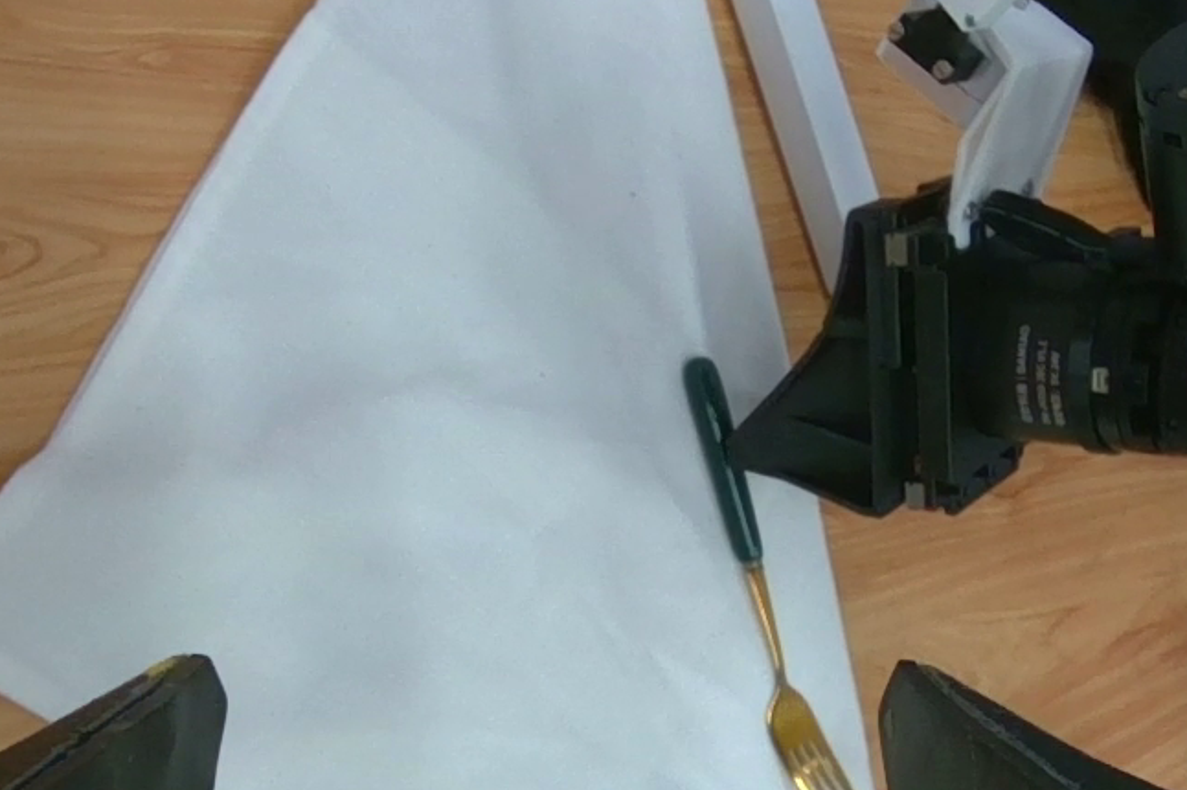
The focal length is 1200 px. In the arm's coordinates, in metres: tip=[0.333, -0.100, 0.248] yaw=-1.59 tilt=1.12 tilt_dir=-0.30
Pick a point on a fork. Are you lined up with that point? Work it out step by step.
Fork: pixel (772, 610)
Going straight down, the gripper lands at: (155, 721)
Gap right in the picture ≈ 0.238 m
Gap up in the picture ≈ 0.049 m
Picture right, in the arm's axes = (cos(yaw), sin(yaw)) = (cos(-1.59), sin(-1.59)) = (-0.019, -1.000)
Picture up, in the arm's axes = (-sin(yaw), cos(yaw)) = (1.000, -0.019)
Move = gap right × picture right + gap up × picture up = 0.238 × (-0.019, -1.000) + 0.049 × (1.000, -0.019) = (0.044, -0.239) m
New position = tip + move = (0.333, -0.100) + (0.044, -0.239) = (0.377, -0.339) m
Length of the move = √(0.044² + (-0.239)²) = 0.243 m
Lined up (within 0.02 m)? 0.243 ≥ 0.02, so no
